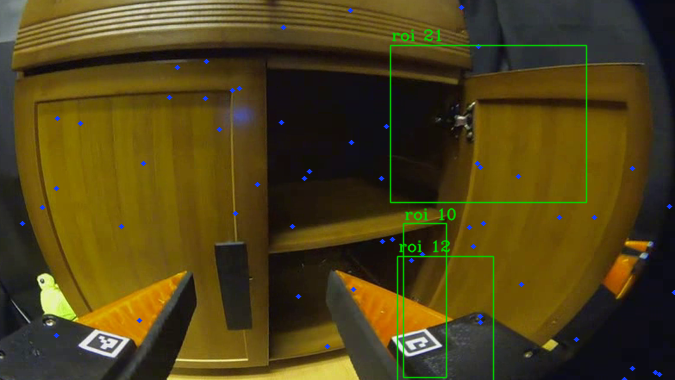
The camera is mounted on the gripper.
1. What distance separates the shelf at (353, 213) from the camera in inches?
Roughly 15.1 inches.
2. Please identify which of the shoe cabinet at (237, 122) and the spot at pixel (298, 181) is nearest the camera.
The shoe cabinet at (237, 122).
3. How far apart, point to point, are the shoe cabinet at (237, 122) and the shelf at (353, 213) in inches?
Roughly 8.6 inches.
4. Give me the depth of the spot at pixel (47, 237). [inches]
Roughly 6.8 inches.
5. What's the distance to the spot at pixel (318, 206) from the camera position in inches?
Roughly 16.1 inches.
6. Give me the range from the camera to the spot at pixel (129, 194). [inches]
Roughly 8.1 inches.
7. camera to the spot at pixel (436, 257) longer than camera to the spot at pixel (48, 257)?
Yes.
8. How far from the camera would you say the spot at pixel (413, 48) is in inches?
Roughly 10.3 inches.
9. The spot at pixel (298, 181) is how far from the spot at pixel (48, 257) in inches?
Roughly 18.5 inches.
